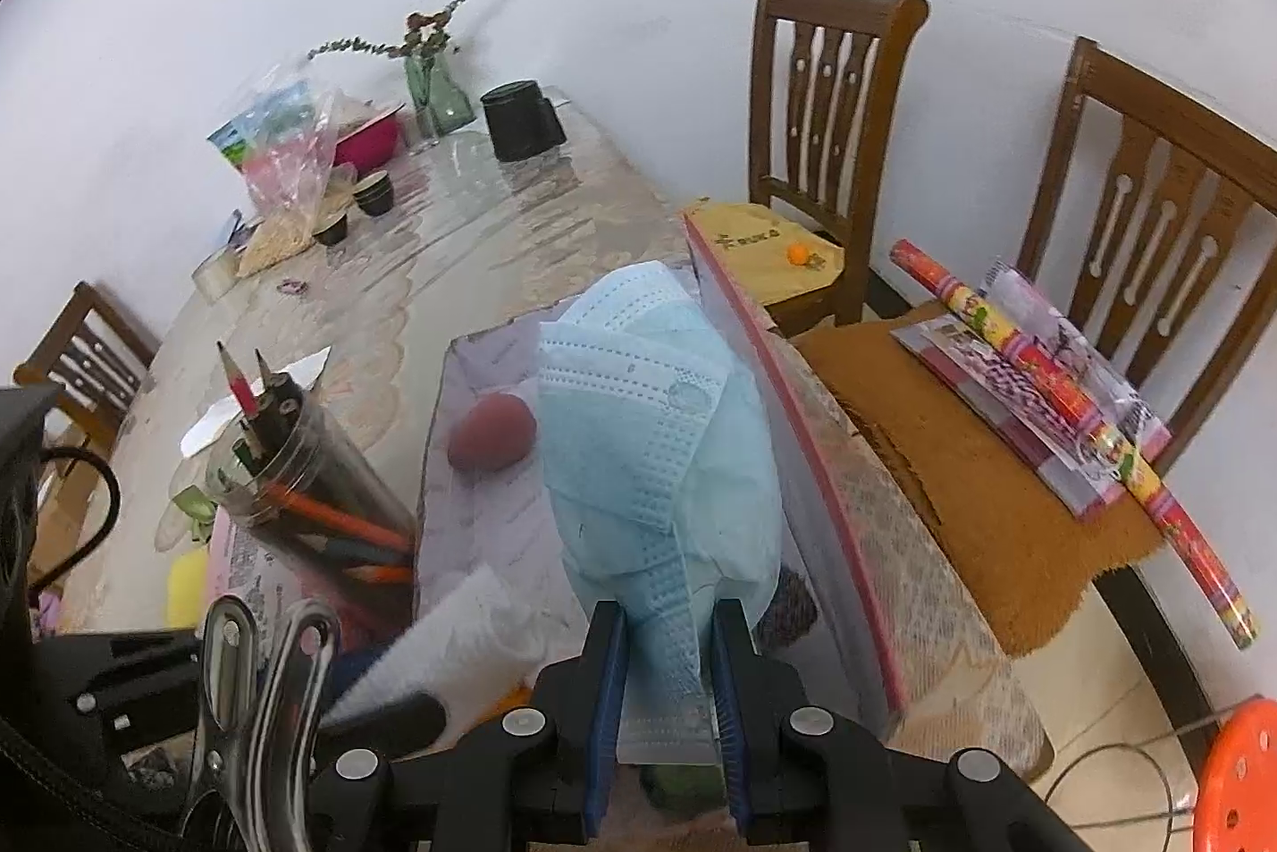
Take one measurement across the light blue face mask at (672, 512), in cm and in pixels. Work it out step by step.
True size ≈ 5.1 cm
Edge pixels: (561, 538), (777, 489)
Size in pixels = √((777 − 561)² + (538 − 489)²) = 221 px
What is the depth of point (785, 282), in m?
0.89
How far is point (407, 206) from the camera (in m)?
0.64
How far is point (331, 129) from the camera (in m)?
0.60
